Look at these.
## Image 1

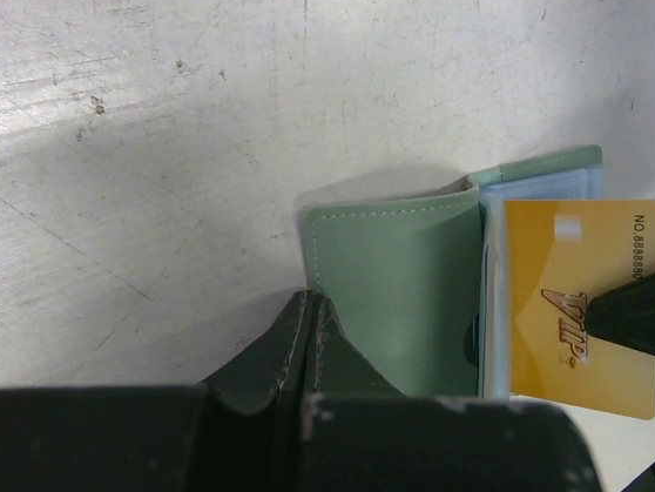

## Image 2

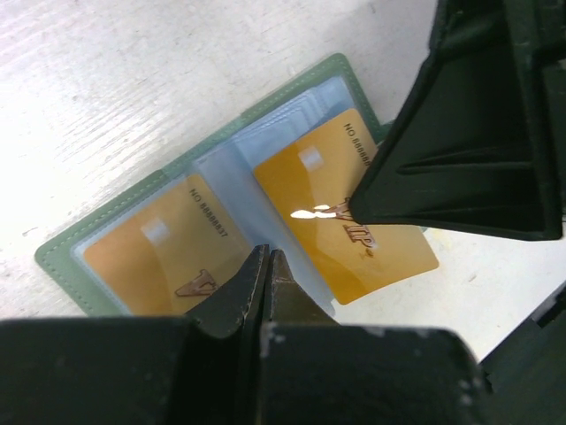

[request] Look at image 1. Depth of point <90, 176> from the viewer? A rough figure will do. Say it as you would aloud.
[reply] twelve centimetres
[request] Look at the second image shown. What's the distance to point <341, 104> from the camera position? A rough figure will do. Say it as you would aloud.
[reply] sixteen centimetres
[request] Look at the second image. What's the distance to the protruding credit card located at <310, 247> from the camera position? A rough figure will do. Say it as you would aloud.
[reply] seventeen centimetres
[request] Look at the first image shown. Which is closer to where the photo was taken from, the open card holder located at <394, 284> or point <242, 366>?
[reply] point <242, 366>
